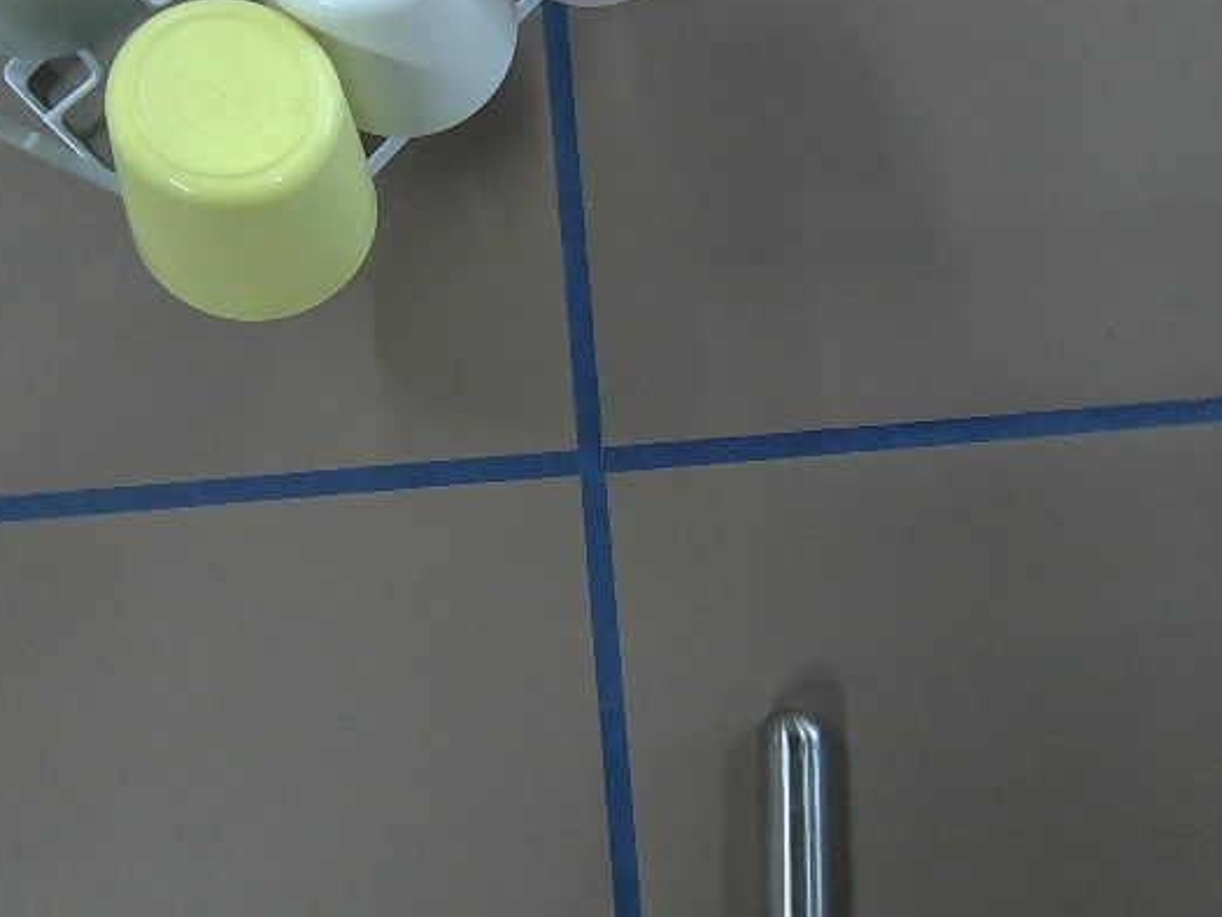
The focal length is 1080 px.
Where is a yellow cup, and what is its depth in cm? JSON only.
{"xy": [250, 196], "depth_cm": 27.2}
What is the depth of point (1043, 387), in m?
0.42
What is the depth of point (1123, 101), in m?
0.42
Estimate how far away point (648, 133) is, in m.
0.42
